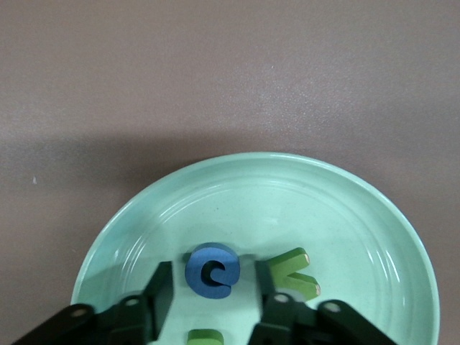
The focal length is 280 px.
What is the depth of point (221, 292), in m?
0.158
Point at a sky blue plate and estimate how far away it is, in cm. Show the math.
Pixel: (264, 204)
Edges: (90, 248), (424, 248)
Span in pixels = 424 - 90 = 334 px
Real span ≈ 17.0 cm
Depth = focal length * real span / span in pixels = 280 * 17.0 / 334 = 14.3 cm
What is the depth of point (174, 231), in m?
0.157
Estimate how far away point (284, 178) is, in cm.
15.0
